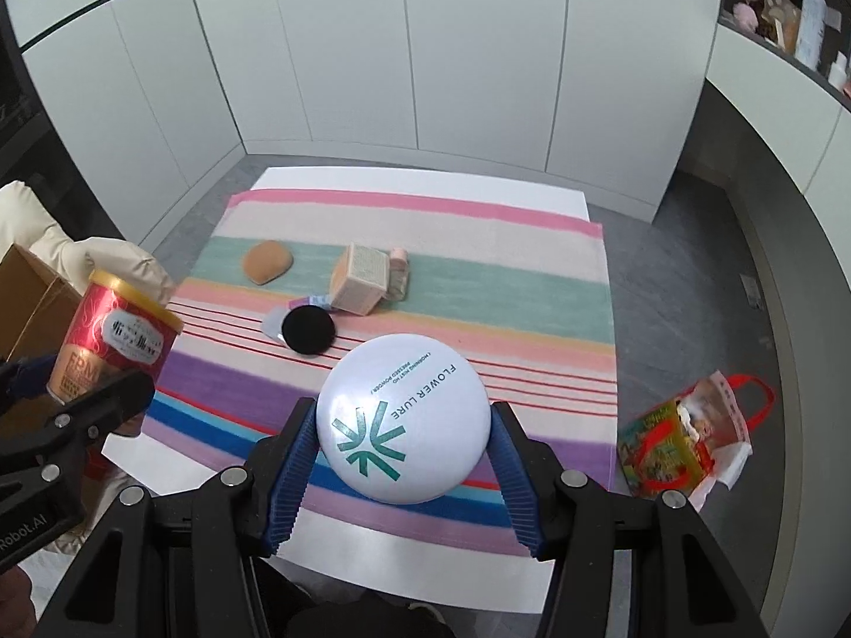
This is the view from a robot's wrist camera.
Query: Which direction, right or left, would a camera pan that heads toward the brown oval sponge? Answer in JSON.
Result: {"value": "left"}
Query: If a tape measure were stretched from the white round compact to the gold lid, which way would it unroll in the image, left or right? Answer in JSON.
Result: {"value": "left"}
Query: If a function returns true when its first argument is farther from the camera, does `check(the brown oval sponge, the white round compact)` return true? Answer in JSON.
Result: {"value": "yes"}
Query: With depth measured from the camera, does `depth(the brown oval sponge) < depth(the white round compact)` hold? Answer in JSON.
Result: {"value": "no"}
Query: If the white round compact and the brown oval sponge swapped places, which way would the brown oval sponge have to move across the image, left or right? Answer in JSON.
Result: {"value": "right"}
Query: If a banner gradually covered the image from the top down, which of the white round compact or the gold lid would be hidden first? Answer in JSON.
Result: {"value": "the gold lid"}
